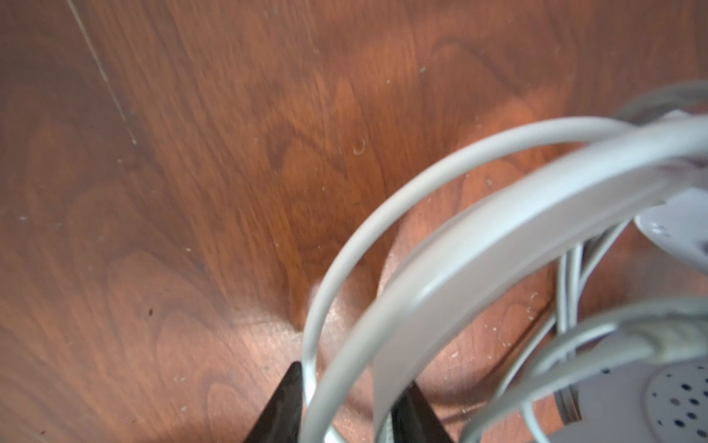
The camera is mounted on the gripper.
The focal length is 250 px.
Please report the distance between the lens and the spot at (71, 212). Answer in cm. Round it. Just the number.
8
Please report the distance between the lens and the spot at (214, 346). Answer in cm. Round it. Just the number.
10
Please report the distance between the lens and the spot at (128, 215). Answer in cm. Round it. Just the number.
8
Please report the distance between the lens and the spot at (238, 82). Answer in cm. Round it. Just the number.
8
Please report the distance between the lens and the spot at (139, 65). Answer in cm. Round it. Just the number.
7
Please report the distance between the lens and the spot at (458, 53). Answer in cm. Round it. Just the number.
9
